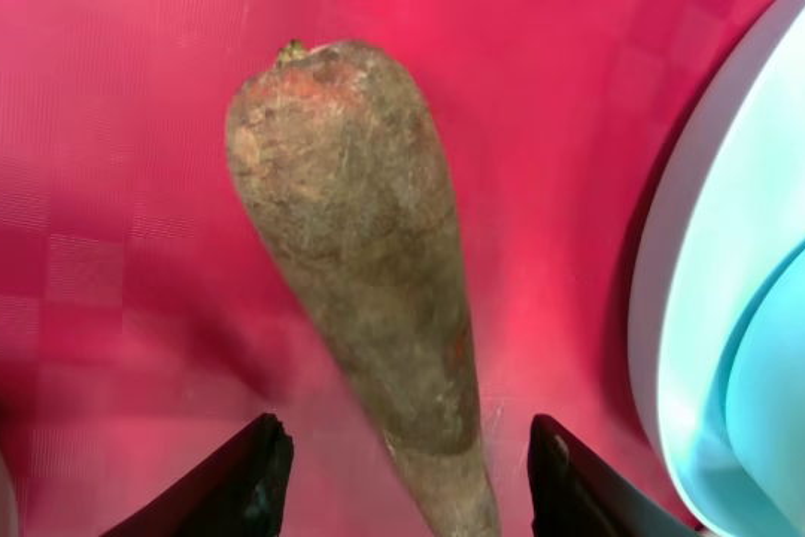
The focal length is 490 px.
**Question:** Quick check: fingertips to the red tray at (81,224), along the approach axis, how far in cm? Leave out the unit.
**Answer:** 1.0

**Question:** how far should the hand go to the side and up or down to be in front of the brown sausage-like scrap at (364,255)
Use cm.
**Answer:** 0.6 to the left, then 3.8 up

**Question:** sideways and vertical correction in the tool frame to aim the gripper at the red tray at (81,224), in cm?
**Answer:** 5.8 to the left, then 4.2 up

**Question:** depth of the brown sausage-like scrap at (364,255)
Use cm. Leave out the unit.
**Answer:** 8.2

